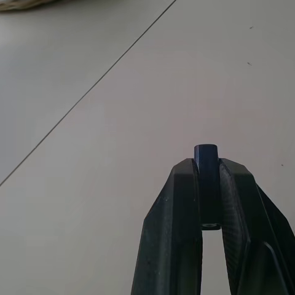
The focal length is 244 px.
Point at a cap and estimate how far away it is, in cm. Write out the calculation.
Position in the image: (206, 159)
Edge pixels: (205, 144), (213, 229)
Apparent size = √((213 - 205)² + (229 - 144)²) = 85 px
Real size ≈ 3.3 cm
Depth = focal length × real size / apparent size = 244 × 3.3 / 85 = 9.5 cm
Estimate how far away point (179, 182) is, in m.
0.073
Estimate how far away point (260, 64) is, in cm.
21.9
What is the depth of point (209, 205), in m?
0.083
